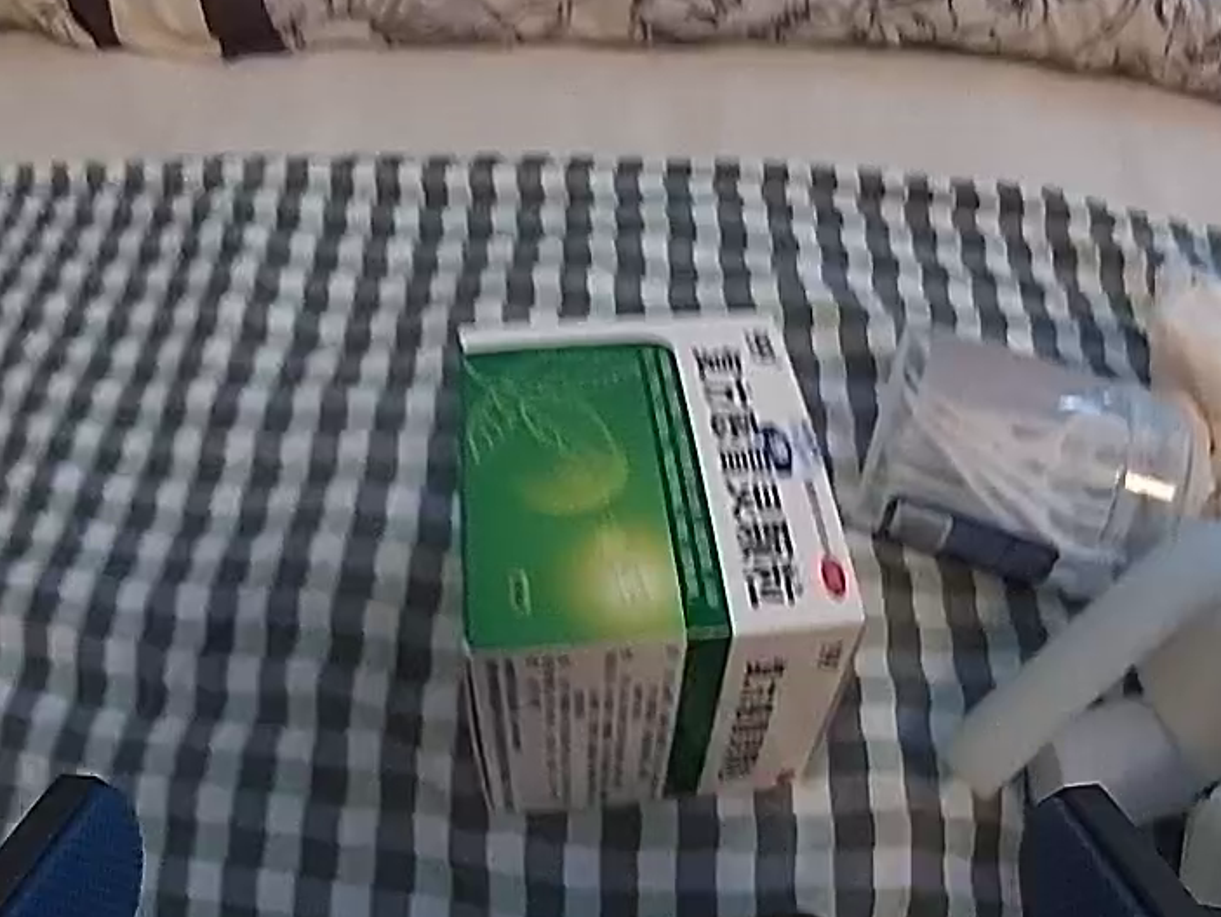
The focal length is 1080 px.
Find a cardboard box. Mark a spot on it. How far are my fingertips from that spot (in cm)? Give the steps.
Where the fingertips would meet: pixel (574, 766), depth ≈ 13.1 cm
Cardboard box: pixel (663, 599), depth ≈ 19.9 cm
Ahead = object depth − fingertip depth = 19.9 − 13.1 = 6.8 cm
Right of the fingertips ≈ 1.6 cm
Down from the fingertips ≈ -1.4 cm
Total distance = √(ahead² + right² + down²) = √(6.8² + 1.6² + (-1.4)²) = 7.1 cm
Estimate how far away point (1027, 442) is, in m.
0.280
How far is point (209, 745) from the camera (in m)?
0.261
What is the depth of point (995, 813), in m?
0.246
